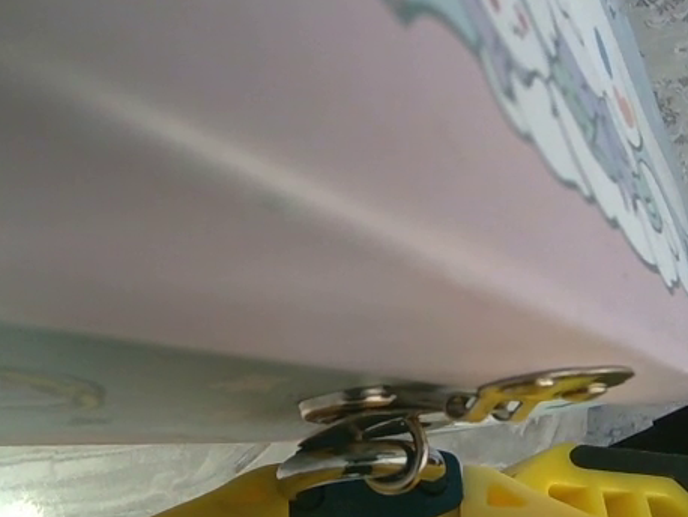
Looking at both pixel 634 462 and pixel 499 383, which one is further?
pixel 634 462

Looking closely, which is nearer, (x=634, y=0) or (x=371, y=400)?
(x=371, y=400)

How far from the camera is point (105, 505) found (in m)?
0.14

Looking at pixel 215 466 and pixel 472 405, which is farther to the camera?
pixel 215 466

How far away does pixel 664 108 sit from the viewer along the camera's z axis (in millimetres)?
580

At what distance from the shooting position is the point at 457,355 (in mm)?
65

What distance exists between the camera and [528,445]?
423 millimetres

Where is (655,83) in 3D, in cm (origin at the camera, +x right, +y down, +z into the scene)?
(31.4, -17.6, 58.4)

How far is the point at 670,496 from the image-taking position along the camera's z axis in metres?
0.13

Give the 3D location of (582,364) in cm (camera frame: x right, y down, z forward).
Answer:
(3.2, 1.4, 7.6)

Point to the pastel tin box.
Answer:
[254, 146]

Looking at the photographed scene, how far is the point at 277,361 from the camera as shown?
63 mm

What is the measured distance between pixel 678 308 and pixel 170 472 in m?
0.13

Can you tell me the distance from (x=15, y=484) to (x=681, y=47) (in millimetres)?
649

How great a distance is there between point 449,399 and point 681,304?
0.05 m

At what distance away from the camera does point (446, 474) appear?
0.08m

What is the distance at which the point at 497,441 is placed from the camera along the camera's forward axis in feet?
1.20

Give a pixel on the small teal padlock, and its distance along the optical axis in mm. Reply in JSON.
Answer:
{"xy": [364, 504], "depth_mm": 76}
